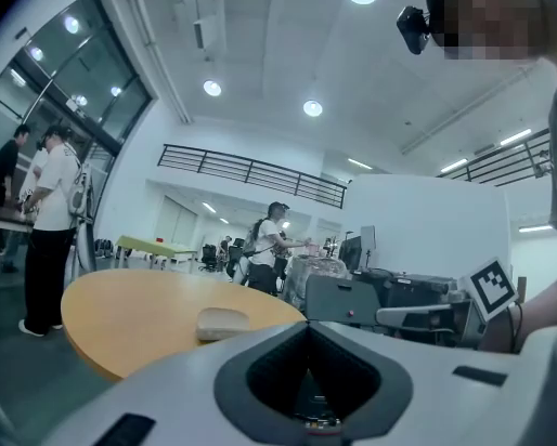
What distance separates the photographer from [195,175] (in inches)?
184.35

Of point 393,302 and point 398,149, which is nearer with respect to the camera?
point 393,302

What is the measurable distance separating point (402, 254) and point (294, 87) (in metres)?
5.007

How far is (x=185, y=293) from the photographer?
707 mm

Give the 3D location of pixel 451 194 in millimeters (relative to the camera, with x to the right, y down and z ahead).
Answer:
(2125, -430, 1389)

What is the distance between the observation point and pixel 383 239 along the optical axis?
99.46 inches

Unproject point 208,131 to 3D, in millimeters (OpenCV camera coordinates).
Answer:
(-2389, -3072, 5132)

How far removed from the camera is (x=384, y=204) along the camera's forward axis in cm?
277.2

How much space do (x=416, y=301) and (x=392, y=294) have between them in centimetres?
23.0

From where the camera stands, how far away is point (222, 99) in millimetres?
4622

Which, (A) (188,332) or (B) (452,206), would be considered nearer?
(A) (188,332)

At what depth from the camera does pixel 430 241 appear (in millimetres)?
1550

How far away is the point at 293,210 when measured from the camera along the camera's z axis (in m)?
4.525

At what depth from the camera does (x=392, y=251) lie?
220.0 centimetres

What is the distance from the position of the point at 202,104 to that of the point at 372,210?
6.122 meters

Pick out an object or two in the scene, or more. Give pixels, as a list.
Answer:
- case [221,324]

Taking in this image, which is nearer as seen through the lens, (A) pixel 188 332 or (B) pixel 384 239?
(A) pixel 188 332

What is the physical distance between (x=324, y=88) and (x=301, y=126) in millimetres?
1460
